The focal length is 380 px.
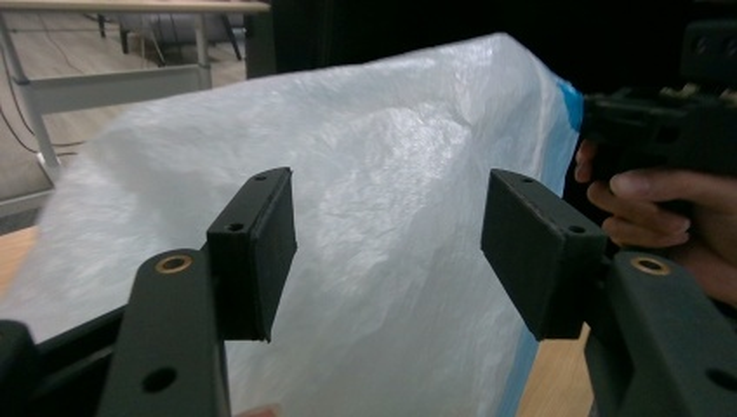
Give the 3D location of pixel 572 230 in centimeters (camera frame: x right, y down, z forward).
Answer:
(4.3, 0.5, 7.9)

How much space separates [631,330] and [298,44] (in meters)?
1.833

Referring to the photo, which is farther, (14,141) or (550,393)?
(14,141)

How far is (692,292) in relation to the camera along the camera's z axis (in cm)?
6.3

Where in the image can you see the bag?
(391,174)

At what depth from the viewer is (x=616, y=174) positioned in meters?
0.210

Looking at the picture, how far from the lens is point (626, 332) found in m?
0.062

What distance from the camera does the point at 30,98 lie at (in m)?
1.452

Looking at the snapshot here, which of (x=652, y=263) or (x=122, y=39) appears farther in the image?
(x=122, y=39)

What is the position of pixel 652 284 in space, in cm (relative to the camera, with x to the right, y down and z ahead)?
(5.0, 1.3, 6.6)

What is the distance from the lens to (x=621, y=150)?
0.217m

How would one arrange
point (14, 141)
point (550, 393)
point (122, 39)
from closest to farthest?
point (550, 393) < point (14, 141) < point (122, 39)

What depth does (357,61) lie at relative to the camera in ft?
5.341

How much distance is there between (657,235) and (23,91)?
77.57 inches

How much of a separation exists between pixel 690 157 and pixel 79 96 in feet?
6.572

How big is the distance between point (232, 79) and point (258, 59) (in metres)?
1.170

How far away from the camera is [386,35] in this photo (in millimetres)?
1511

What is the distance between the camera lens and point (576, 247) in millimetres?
76
